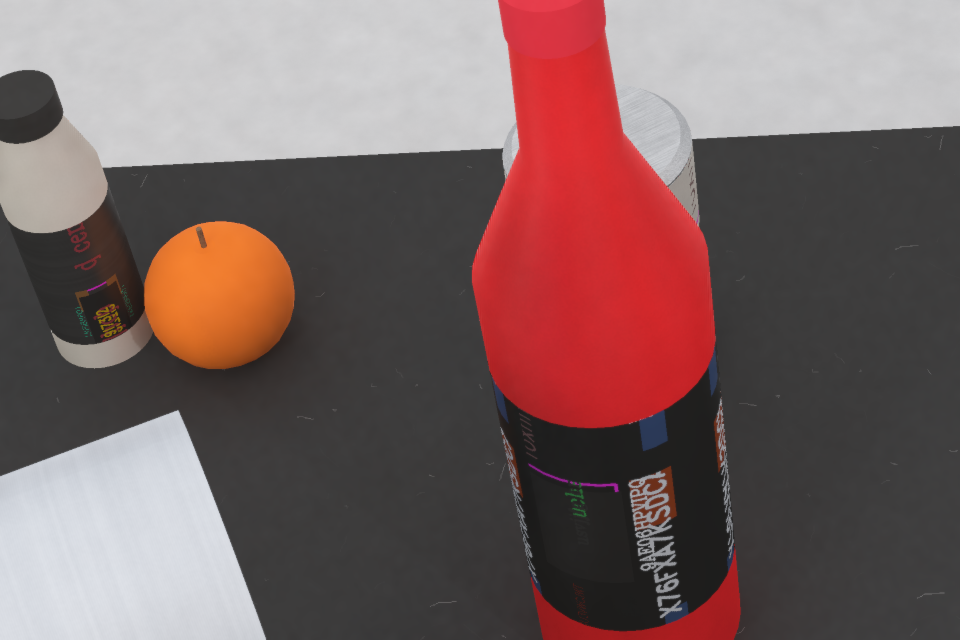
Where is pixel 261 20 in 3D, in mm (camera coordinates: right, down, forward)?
(-217, -298, 2265)

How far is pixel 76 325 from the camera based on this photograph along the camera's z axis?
3.184 ft

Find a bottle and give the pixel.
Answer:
[67,227]

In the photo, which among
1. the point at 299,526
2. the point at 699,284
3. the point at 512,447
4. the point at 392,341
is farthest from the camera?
the point at 392,341

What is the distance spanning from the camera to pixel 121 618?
1.745ft

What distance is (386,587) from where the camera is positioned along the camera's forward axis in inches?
34.83

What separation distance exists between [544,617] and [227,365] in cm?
20.1

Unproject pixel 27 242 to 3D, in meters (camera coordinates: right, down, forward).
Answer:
(-0.187, -0.032, 0.939)

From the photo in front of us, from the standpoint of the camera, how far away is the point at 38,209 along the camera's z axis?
922 mm

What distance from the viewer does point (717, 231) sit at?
996mm

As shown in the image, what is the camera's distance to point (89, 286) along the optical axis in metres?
0.955

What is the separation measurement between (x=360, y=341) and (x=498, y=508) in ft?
0.379

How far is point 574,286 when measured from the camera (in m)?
0.693

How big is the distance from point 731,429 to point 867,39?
1268mm

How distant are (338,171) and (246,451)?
0.170 m

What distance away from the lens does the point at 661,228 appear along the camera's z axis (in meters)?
0.699

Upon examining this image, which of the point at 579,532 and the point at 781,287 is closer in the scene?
the point at 579,532
